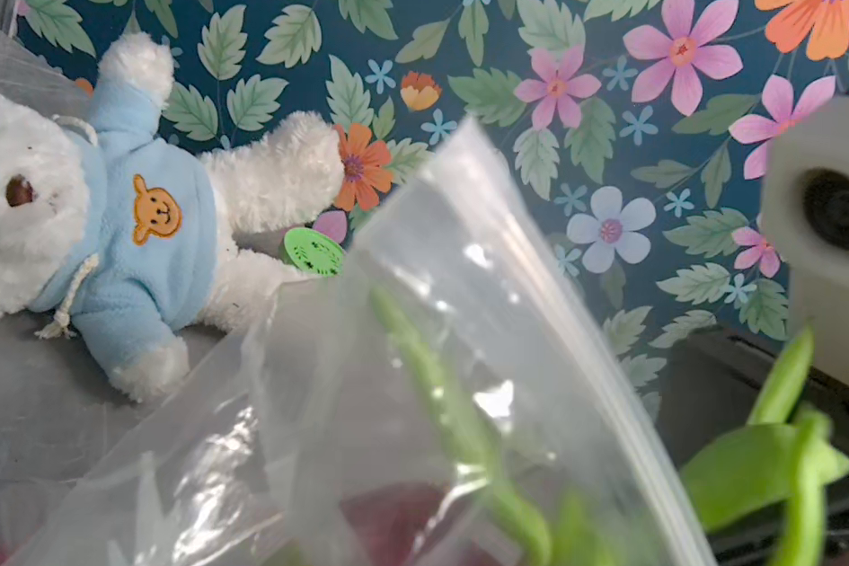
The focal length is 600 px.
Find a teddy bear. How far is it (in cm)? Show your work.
Pixel: (119, 217)
Edges: (21, 310), (140, 34)
Apparent span = √((140 - 21)² + (310 - 34)²) = 301 px
True span ≈ 17.9 cm
Distance from the camera = focal length · true span / apparent span = 600 · 17.9 / 301 = 35.7 cm
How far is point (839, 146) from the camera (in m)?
0.118
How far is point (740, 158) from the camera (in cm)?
57.4
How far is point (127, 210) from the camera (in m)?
0.359
